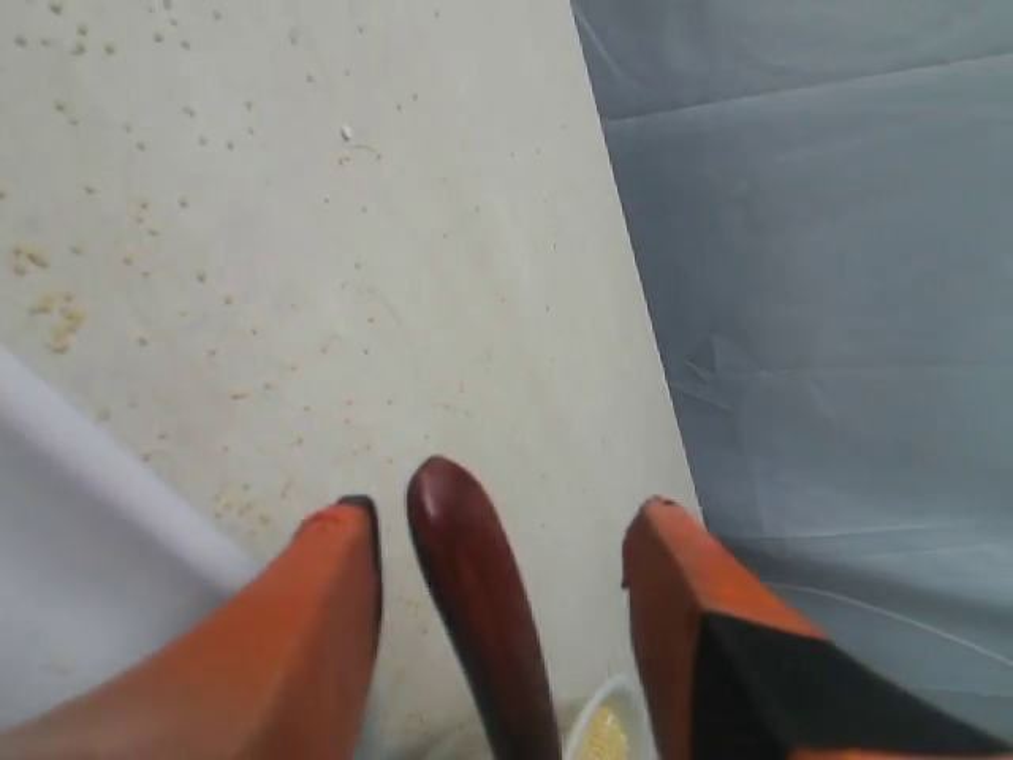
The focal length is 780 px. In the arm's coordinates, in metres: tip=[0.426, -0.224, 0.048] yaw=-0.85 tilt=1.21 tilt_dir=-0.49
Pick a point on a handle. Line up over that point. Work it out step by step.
Handle: at (477, 588)
Spot straight below the gripper: (211, 517)
Offset right in the image ≈ -0.018 m, ignoring height (the point only appears right of the landing spot because of the viewpoint)
Offset up in the image ≈ 0.001 m
Image right, in the arm's axes = (cos(yaw), sin(yaw)) = (cos(-0.85), sin(-0.85)) = (0.660, -0.751)
Image up, in the arm's axes = (-sin(yaw), cos(yaw)) = (0.751, 0.660)
Move = offset right × image right + offset up × image up = -0.018 × (0.660, -0.751) + 0.001 × (0.751, 0.660) = (-0.011, 0.014) m
New position = tip + move = (0.426, -0.224) + (-0.011, 0.014) = (0.415, -0.210) m
Length of the move = √((-0.011)² + 0.014²) = 0.018 m
Lined up to begin with (within 0.02 m)? 0.018 < 0.02, so yes
